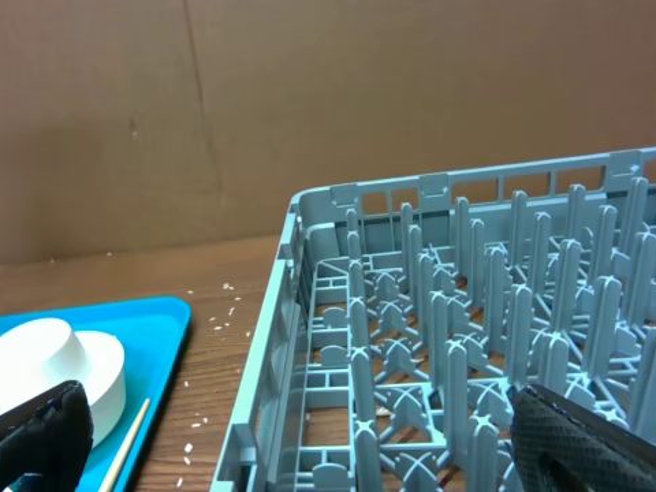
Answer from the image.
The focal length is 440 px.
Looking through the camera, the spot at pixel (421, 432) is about 29.5 centimeters away.
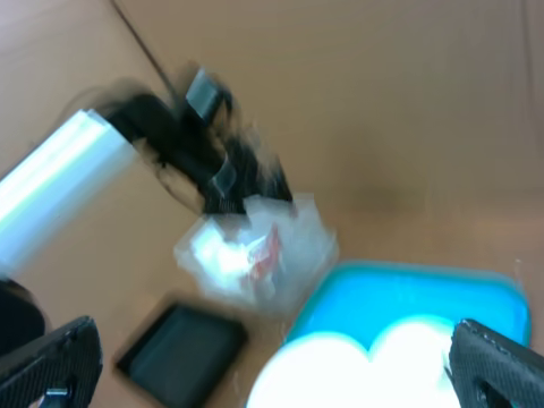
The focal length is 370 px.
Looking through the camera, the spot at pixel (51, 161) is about 37.9 centimeters away.
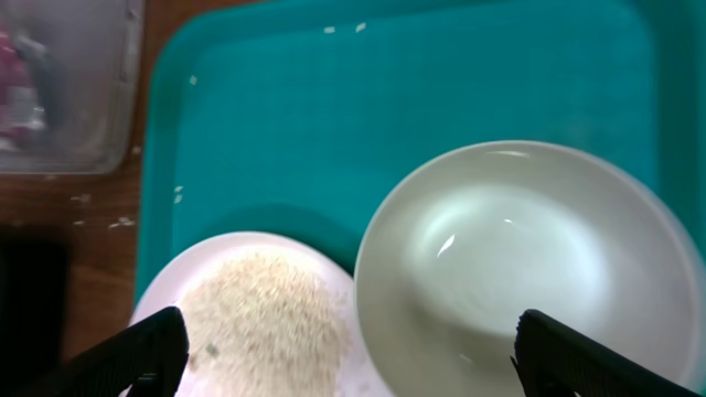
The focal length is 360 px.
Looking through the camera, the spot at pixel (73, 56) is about 29.5 centimeters away.
